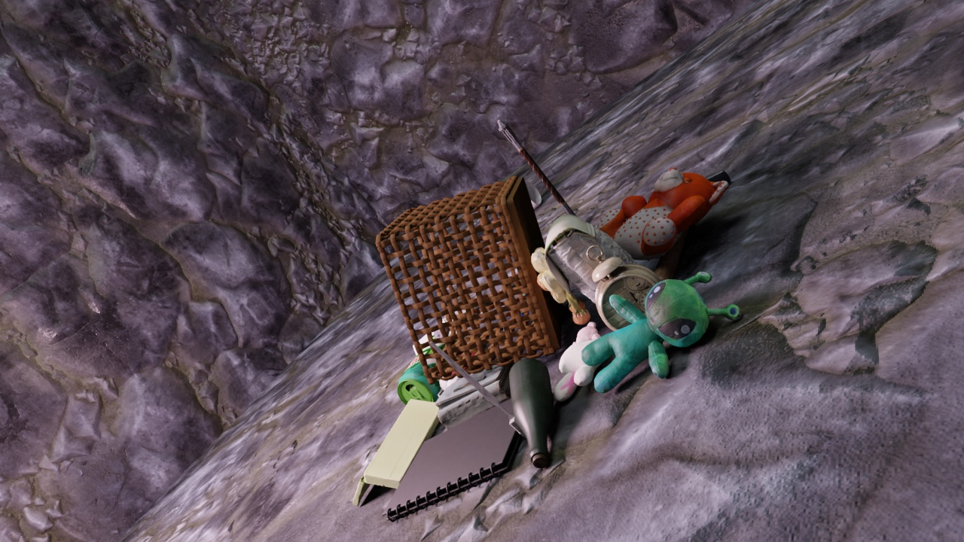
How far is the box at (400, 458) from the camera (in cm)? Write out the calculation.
Edges: (426, 400), (359, 506)
Physical span ≈ 20.7 cm
Span in pixels = √((426 - 359)² + (506 - 400)²) = 125 px
Focal length ≈ 690 px
Depth = focal length × physical span / span in pixels = 690 × 20.7 / 125 = 114.3 cm
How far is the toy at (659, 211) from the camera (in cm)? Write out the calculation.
Edges: (634, 259), (724, 172)
Physical span ≈ 18.7 cm
Span in pixels = √((724 - 634)² + (259 - 172)²) = 125 px
Depth = focal length × physical span / span in pixels = 690 × 18.7 / 125 = 103.2 cm
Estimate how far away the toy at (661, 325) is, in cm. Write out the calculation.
Edges: (581, 354), (739, 308)
Physical span ≈ 19.9 cm
Span in pixels = √((739 - 581)² + (354 - 308)²) = 165 px
Depth = focal length × physical span / span in pixels = 690 × 19.9 / 165 = 83.2 cm
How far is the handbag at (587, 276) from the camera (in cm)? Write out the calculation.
Edges: (550, 224), (608, 278)
Physical span ≈ 11.2 cm
Span in pixels = √((608 - 550)² + (278 - 224)²) = 79 px
Depth = focal length × physical span / span in pixels = 690 × 11.2 / 79 = 97.8 cm
